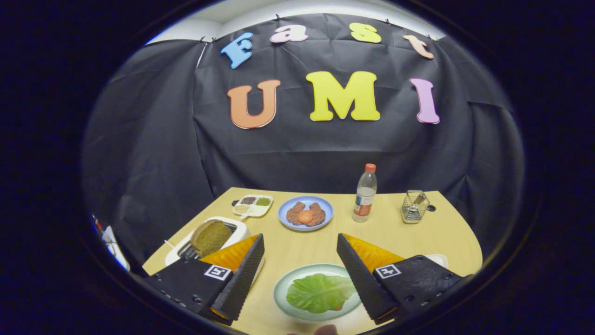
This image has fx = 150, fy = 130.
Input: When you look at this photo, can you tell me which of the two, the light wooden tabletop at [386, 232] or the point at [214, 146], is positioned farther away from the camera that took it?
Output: point at [214, 146]
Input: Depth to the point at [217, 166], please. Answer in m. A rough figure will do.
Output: 0.86
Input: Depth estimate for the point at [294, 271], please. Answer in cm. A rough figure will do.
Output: 28
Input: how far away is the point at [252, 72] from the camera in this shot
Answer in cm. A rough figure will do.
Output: 67
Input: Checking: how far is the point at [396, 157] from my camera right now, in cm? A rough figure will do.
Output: 69
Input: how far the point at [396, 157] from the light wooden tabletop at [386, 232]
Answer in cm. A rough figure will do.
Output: 49
